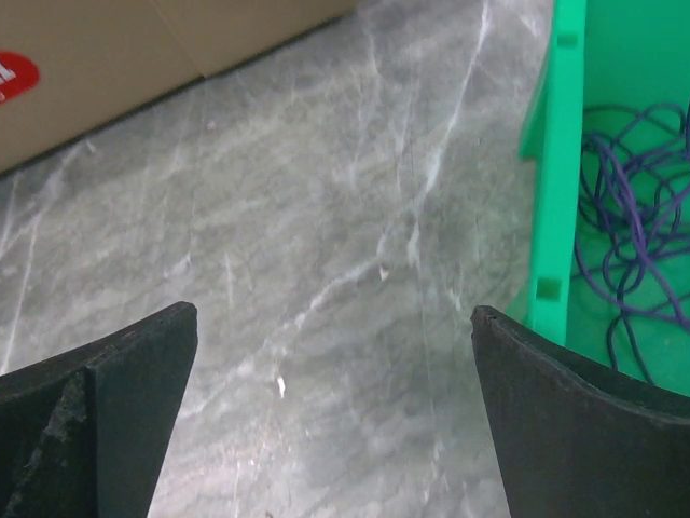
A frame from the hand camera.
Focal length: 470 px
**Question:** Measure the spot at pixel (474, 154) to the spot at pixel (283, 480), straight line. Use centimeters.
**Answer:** Close to 18.1 cm.

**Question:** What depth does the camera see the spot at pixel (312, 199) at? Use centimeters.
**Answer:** Roughly 24.7 cm.

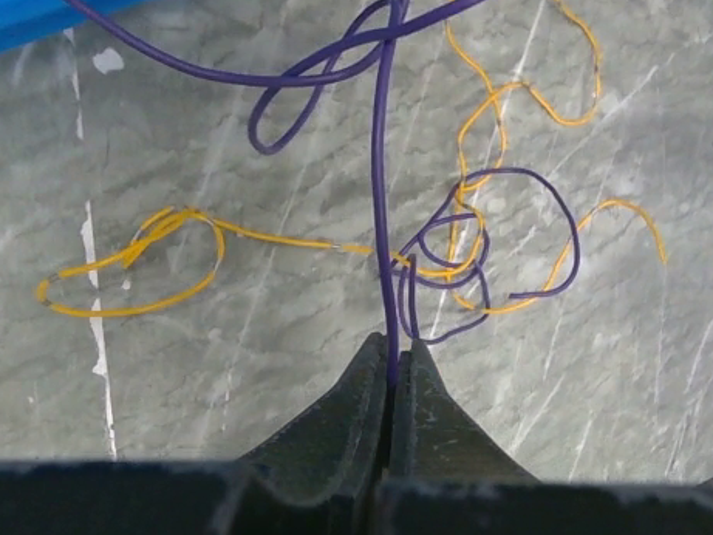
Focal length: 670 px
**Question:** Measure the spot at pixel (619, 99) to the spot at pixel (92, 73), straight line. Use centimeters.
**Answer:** Close to 22.4 cm.

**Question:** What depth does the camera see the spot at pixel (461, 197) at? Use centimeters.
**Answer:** Roughly 25.9 cm.

